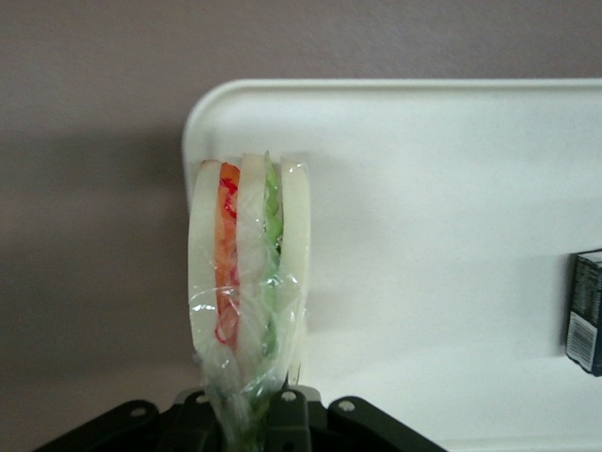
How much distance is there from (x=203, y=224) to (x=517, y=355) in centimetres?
23.4

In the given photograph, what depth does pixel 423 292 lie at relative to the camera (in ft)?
0.753

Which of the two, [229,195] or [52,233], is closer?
[229,195]

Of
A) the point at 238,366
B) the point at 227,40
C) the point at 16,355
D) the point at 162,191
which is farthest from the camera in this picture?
the point at 16,355

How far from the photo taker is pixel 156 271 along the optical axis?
8.68 inches

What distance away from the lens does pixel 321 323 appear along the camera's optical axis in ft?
0.764

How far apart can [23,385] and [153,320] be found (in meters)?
0.102

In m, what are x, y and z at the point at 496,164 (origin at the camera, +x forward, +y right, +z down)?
(0.207, 0.110, -0.038)

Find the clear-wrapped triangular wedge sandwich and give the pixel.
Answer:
(245,282)

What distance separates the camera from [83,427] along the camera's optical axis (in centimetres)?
9.8

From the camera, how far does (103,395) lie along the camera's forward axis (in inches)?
9.71

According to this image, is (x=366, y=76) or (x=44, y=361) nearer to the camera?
(x=366, y=76)

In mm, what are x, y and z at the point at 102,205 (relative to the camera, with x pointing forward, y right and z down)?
(207, -114, -14)

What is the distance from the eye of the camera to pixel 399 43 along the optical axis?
18.7 cm

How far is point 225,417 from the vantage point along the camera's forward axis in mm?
110

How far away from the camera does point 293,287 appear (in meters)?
0.125

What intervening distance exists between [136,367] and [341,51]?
231mm

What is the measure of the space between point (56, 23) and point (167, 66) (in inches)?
2.14
